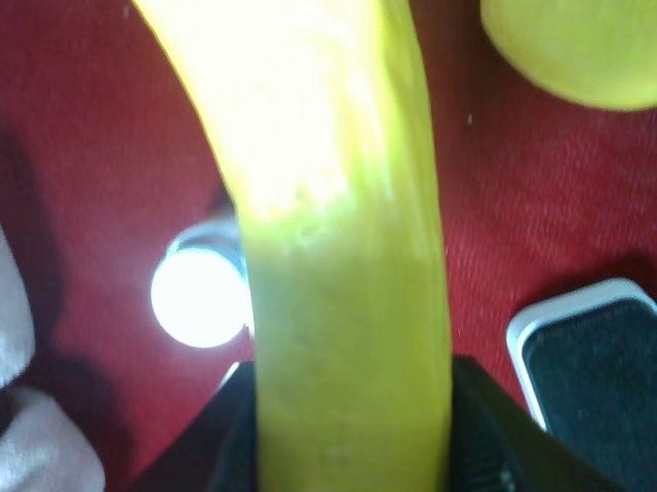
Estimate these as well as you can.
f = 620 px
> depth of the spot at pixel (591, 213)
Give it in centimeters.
21 cm
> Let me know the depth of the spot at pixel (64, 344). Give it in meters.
0.25 m
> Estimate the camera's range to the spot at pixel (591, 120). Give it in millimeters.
207 mm
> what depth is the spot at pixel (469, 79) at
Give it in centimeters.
21 cm
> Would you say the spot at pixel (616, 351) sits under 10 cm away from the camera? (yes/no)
No
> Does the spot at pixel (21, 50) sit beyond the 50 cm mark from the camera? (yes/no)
No
